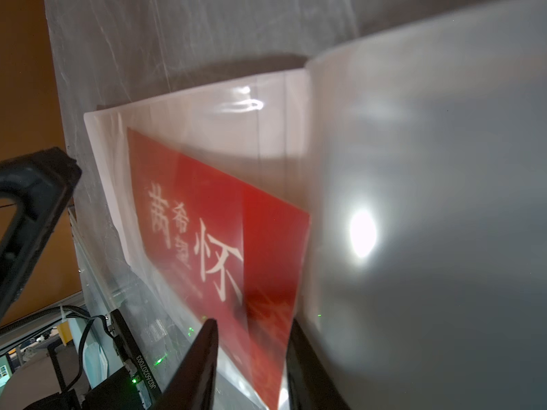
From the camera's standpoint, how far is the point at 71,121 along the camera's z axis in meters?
0.252

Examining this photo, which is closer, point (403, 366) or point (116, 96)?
point (403, 366)

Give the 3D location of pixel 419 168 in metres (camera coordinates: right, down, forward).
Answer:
(0.037, -0.009, 0.064)

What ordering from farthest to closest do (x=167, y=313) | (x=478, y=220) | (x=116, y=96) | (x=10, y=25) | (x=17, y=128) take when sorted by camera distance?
1. (x=17, y=128)
2. (x=10, y=25)
3. (x=167, y=313)
4. (x=116, y=96)
5. (x=478, y=220)

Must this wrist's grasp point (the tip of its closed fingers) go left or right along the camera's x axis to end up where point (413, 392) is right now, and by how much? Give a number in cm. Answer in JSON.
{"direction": "right", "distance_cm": 5.4}

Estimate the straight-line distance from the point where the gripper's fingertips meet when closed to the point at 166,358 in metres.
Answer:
0.204

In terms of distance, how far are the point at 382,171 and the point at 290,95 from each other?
0.036 m

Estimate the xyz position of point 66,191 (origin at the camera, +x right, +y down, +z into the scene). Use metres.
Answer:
(-0.084, -0.005, 0.085)

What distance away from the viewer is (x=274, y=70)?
0.077 m

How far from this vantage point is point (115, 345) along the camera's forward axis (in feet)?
1.072

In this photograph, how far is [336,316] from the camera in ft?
0.301

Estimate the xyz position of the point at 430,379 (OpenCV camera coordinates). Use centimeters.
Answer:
(4.7, 5.0, 7.7)

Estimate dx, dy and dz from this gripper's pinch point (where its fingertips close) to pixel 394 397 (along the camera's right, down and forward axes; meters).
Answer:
(0.051, 0.014, -0.010)

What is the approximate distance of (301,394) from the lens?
0.073 metres

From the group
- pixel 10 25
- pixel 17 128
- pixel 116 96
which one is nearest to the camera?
pixel 116 96

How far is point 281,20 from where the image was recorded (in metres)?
0.072

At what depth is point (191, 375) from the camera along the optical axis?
0.213ft

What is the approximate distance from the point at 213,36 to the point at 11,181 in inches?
3.53

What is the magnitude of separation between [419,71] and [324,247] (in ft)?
0.179

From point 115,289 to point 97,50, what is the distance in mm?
283

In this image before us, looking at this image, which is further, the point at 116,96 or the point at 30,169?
the point at 116,96

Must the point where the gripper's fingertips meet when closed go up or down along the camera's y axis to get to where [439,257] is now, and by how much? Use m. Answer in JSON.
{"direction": "up", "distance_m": 0.036}

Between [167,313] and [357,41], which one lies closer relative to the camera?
[357,41]

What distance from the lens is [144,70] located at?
126mm

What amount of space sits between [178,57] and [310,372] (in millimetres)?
130

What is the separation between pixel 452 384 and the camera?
0.241ft

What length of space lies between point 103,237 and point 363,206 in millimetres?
336
